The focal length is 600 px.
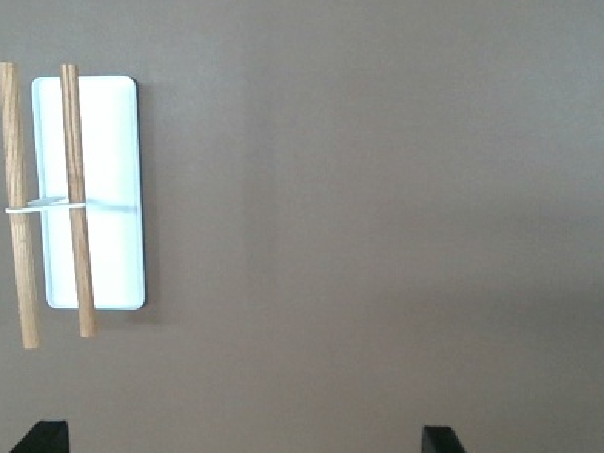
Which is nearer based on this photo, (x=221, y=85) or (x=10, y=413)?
(x=221, y=85)

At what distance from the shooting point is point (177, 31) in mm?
587

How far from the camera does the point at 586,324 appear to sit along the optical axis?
614 mm

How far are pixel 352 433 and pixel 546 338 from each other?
226 millimetres

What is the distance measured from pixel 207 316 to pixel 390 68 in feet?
1.029

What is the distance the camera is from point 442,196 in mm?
601

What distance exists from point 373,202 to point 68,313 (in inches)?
13.59

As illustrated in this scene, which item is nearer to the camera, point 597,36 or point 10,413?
point 597,36

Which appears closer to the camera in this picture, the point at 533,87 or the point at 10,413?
the point at 533,87

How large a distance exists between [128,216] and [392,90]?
29.3 cm

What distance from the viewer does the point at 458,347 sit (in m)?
0.623

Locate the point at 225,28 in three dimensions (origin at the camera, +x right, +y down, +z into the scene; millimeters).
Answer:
(-75, -194, 585)

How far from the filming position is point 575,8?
0.572m

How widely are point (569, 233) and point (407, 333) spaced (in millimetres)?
190

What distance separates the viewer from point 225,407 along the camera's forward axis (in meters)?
0.641

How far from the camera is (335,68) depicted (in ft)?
1.927

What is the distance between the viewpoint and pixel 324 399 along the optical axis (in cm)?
63.6

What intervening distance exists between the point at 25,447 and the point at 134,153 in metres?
0.494

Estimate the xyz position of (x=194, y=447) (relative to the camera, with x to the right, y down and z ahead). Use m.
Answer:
(-0.118, 0.244, 0.649)

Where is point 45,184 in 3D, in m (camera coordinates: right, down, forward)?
(-0.265, -0.044, 0.607)

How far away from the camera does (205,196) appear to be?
0.609 meters
